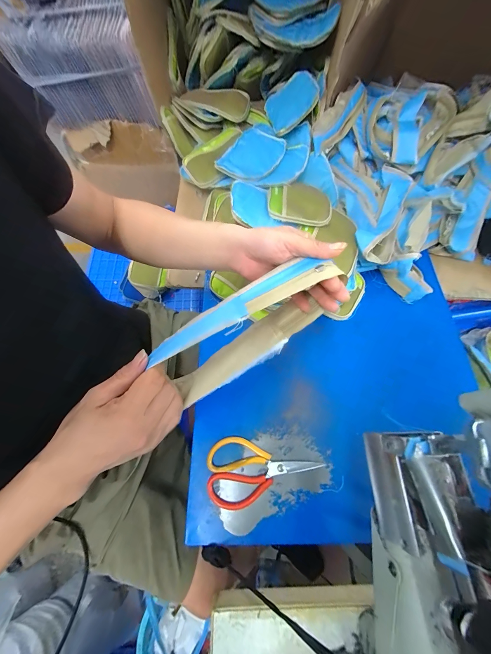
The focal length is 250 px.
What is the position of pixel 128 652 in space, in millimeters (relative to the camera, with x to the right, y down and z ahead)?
(-350, 976, 734)

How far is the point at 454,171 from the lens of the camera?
24.07 inches

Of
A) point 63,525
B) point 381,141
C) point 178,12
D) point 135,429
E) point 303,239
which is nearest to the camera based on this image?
point 135,429

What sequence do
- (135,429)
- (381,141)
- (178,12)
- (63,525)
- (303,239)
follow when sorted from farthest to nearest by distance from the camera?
(178,12) > (381,141) > (63,525) > (303,239) > (135,429)

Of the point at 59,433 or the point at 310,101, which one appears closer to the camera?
the point at 59,433

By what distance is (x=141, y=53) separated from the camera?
533 millimetres

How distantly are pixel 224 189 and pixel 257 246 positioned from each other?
16.30 inches

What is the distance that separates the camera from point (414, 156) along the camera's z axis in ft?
1.921

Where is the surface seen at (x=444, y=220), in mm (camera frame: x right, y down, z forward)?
(521, -279, 641)

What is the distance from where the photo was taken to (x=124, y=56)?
670 millimetres

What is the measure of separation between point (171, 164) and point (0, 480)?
1.025 m

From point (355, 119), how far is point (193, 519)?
91.7cm

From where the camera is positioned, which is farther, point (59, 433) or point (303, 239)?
point (303, 239)

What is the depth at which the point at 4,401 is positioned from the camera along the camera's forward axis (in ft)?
0.807

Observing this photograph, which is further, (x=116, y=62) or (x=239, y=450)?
(x=116, y=62)

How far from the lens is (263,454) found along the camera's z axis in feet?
1.393

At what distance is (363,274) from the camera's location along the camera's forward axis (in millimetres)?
576

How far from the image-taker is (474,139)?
1.948ft

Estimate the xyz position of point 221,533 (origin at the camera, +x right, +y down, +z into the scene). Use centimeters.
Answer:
(-3.7, 32.3, 38.3)

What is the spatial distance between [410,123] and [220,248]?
638 millimetres

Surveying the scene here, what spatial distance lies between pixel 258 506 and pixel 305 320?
31.9cm

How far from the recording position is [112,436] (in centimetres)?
22.4

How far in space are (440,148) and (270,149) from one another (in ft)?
1.364
